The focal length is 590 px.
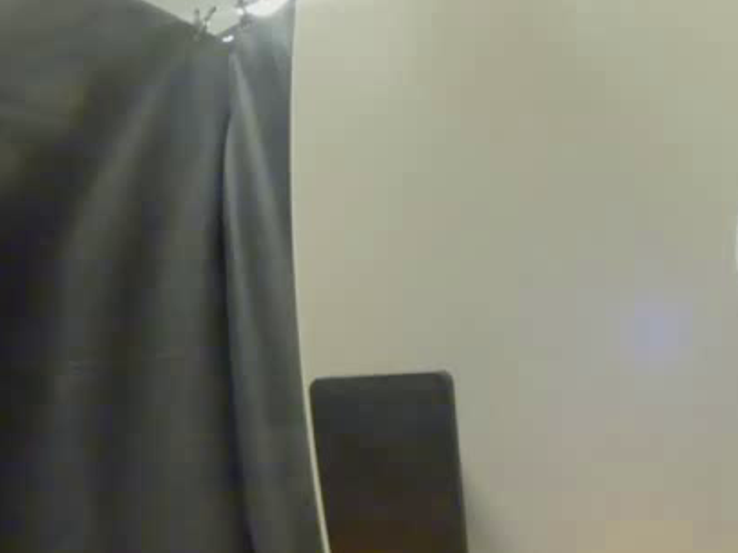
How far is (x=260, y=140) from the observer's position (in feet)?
3.371

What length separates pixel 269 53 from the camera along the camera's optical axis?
3.641 feet

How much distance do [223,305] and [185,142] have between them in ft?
1.059

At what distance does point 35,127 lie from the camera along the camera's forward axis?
0.718 m

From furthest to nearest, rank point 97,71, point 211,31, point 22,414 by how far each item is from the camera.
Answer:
1. point 211,31
2. point 97,71
3. point 22,414

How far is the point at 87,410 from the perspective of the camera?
71.8 centimetres

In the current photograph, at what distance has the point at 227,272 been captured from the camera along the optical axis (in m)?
0.955

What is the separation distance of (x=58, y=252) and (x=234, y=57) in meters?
0.614

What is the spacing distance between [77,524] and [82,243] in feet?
1.405

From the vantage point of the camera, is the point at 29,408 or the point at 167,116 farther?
the point at 167,116

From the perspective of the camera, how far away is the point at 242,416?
87.7 cm

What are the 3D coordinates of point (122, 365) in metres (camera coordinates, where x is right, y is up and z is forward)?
(-0.348, -0.125, 0.776)

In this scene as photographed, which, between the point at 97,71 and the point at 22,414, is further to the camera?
the point at 97,71

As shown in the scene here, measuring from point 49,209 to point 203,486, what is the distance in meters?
0.504

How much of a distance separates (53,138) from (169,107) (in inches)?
9.55

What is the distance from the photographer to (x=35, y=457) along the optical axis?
0.641 metres

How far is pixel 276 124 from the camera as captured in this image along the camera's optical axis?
1.038 metres

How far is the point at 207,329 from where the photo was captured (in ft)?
2.946

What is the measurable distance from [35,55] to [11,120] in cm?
13.0

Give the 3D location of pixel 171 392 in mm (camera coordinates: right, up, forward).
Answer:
(-293, -180, 821)

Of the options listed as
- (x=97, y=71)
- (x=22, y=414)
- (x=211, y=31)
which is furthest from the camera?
(x=211, y=31)

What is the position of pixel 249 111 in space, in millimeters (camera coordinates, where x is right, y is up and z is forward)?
(-228, 355, 1058)

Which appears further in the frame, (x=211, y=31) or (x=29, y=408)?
(x=211, y=31)
